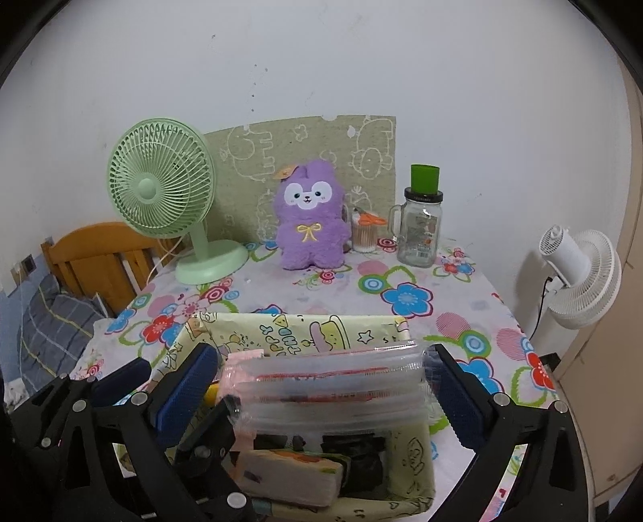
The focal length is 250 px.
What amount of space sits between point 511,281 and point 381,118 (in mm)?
605

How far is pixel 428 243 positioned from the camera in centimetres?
41.0

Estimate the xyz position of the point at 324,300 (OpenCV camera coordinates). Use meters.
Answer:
(0.009, 0.039, 0.385)

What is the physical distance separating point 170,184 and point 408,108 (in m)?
0.48

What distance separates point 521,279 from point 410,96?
0.63 m

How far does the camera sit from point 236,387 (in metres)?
0.11

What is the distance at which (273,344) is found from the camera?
216mm

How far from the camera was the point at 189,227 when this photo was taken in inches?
15.27

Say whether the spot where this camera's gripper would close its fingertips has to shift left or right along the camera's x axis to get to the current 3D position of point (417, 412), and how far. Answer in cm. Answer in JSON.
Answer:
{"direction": "right", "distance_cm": 4.4}

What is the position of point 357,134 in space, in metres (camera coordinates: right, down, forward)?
(0.079, -0.294, 0.455)

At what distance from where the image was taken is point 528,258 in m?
0.55

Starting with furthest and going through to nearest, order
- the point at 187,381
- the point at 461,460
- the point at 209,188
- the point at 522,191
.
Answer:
the point at 522,191 → the point at 209,188 → the point at 461,460 → the point at 187,381

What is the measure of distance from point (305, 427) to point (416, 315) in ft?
0.91

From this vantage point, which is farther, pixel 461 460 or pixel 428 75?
pixel 428 75

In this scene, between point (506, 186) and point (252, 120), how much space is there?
0.63m

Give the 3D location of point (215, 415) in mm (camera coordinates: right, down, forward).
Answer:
(-51, 69, 99)

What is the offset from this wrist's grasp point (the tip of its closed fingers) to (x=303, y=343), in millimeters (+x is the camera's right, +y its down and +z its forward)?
(-15, 24, 84)

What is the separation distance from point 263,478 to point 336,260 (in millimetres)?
390

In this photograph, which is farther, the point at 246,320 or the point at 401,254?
the point at 401,254

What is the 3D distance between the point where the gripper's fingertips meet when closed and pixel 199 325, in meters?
0.14

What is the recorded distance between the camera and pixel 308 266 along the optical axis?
1.537 ft

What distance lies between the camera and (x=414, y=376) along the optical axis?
0.306 ft

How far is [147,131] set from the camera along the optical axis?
0.27m

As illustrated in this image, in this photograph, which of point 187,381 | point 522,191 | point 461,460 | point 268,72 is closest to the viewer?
point 187,381

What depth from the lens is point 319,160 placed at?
1.576 ft

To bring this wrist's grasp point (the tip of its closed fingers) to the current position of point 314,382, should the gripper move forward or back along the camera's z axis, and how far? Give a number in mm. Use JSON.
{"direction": "back", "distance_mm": 29}
